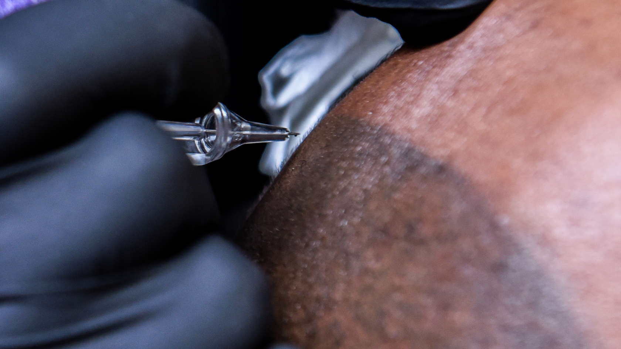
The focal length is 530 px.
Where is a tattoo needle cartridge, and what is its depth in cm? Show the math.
Location: (221, 134)
Edges: (158, 125), (297, 133)
Span in the image = √((297 - 158)² + (133 - 125)²) = 139 px
Real span ≈ 2.7 cm
Distance from the camera = focal length × real span / span in the image = 530 × 2.7 / 139 = 10.3 cm
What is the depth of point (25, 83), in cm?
7.2
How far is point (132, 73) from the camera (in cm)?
7.9
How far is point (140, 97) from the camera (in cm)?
8.1
